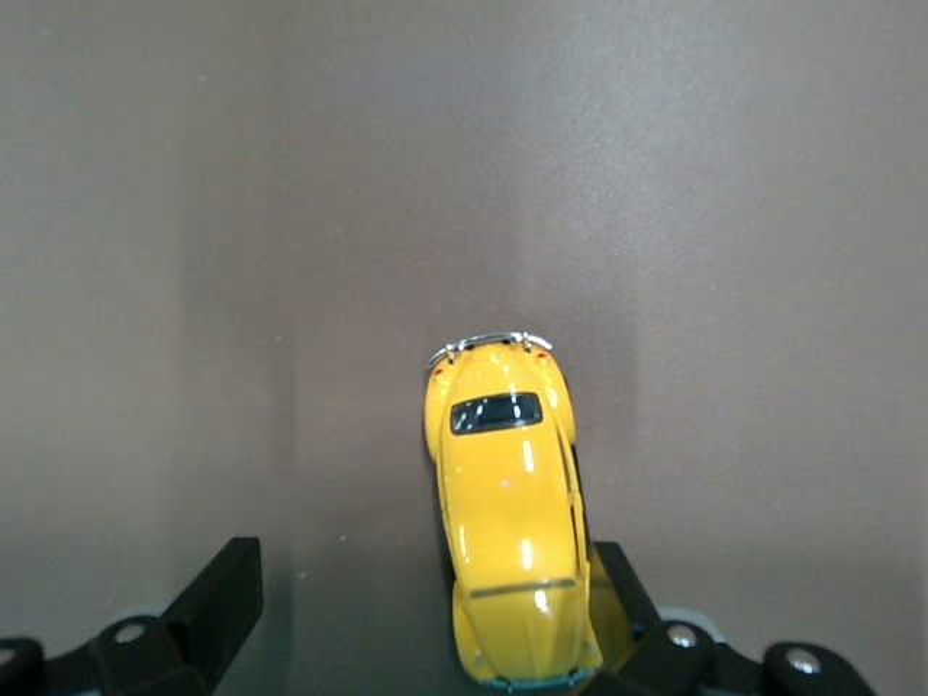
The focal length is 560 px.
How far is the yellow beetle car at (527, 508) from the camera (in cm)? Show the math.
Physical size ≈ 4.0 cm
Endpoints: (443, 519), (582, 501)
Size in the image = sqrt((582 - 443)^2 + (519 - 501)^2) = 140 px
Distance = focal length * physical size / size in the image = 560 * 4.0 / 140 = 16.0 cm
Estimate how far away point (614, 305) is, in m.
0.184
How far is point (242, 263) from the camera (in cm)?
19.5
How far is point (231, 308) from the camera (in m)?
0.195
